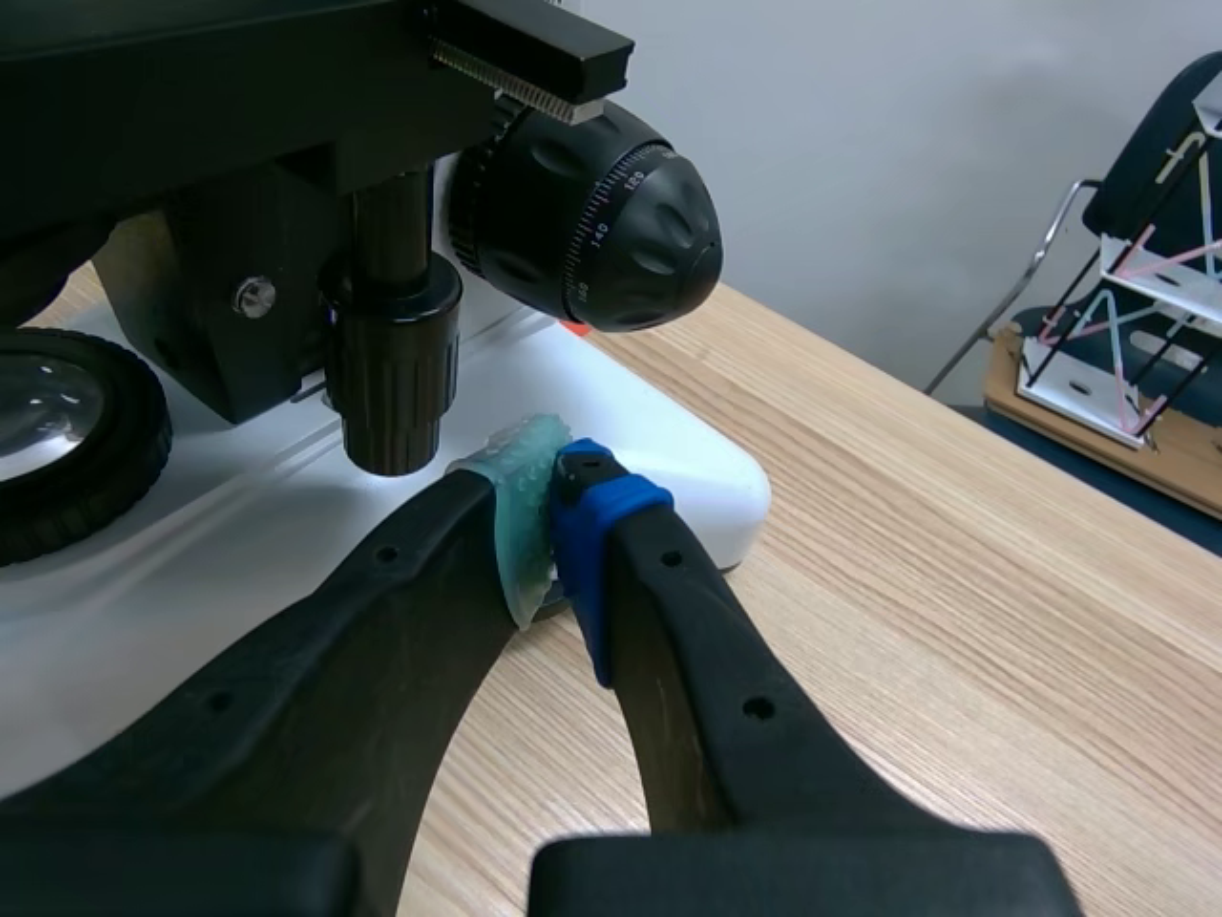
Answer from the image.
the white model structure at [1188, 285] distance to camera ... 85 cm
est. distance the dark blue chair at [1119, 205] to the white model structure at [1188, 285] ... 12 cm
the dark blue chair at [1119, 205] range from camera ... 89 cm
